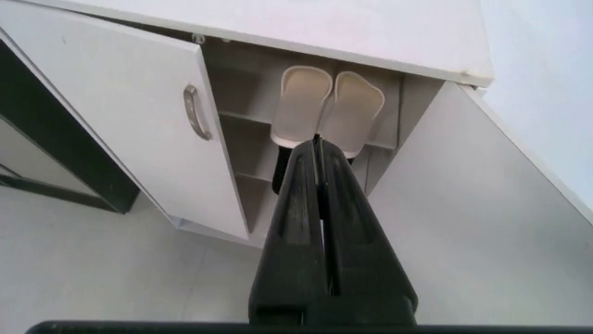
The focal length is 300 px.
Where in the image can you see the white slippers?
(334, 111)

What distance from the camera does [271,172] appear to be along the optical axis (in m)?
0.69

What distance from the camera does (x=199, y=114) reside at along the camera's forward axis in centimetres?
42.8

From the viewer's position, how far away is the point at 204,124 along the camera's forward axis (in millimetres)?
446
